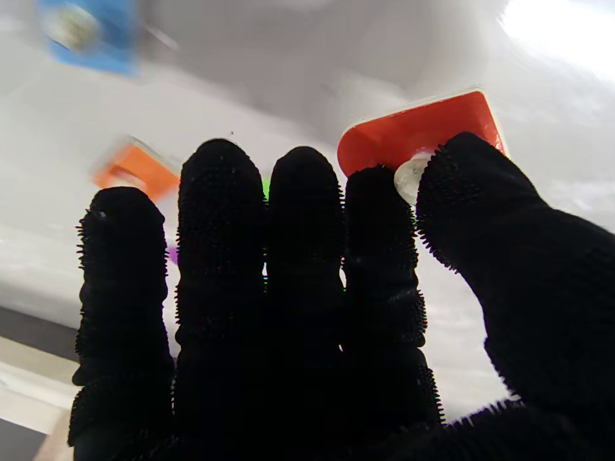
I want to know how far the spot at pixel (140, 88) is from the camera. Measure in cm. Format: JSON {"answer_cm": 13.6}
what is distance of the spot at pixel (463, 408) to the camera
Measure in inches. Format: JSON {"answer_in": 16.7}
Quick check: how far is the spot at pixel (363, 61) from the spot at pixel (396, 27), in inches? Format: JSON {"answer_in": 0.5}
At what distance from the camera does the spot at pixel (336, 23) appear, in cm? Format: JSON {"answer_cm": 10.2}
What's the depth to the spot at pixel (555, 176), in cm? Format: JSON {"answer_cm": 12.8}
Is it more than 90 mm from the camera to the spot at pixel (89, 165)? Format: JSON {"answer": true}
